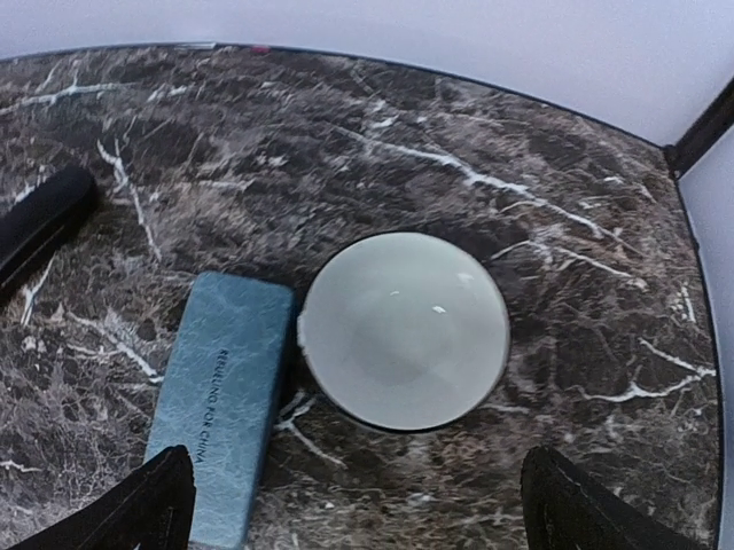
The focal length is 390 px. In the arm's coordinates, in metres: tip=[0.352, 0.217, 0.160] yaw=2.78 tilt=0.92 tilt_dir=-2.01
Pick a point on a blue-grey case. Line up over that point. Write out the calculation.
Blue-grey case: pixel (218, 400)
Spot straight below the gripper: (335, 467)
Offset right in the image: about -0.068 m
Offset up in the image: about 0.034 m
Image right, in the arm's axes = (cos(yaw), sin(yaw)) = (cos(2.78), sin(2.78)) = (-0.935, 0.354)
Image up, in the arm's axes = (-sin(yaw), cos(yaw)) = (-0.354, -0.935)
Move = offset right * image right + offset up * image up = -0.068 * (-0.935, 0.354) + 0.034 * (-0.354, -0.935) = (0.052, -0.056) m
New position = tip + move = (0.352, 0.217) + (0.052, -0.056) = (0.404, 0.161) m
Length of the move = sqrt(0.052^2 + (-0.056)^2) = 0.076 m
Lined up before the move (within 0.02 m)? 0.076 >= 0.02, so no
